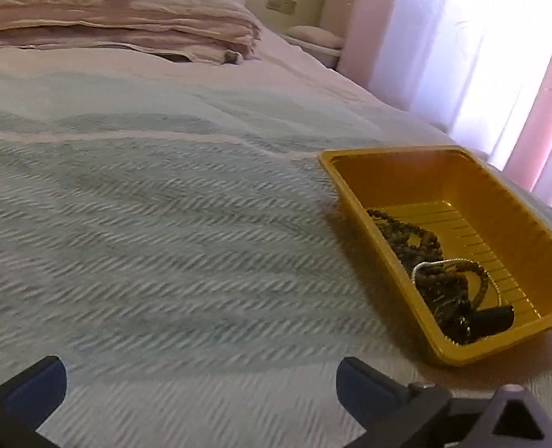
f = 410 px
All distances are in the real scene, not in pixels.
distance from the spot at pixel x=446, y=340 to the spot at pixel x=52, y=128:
45 cm
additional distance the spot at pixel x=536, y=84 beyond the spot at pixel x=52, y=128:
68 cm
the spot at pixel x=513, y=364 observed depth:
28 cm
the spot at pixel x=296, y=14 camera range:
216 cm
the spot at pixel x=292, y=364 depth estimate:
24 cm
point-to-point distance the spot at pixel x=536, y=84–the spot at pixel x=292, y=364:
133 cm
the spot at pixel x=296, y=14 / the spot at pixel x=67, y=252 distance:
227 cm
